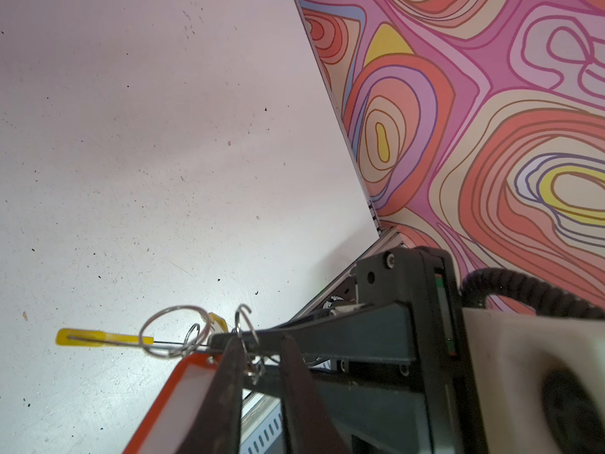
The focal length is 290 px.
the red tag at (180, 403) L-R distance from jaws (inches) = left: 1.0
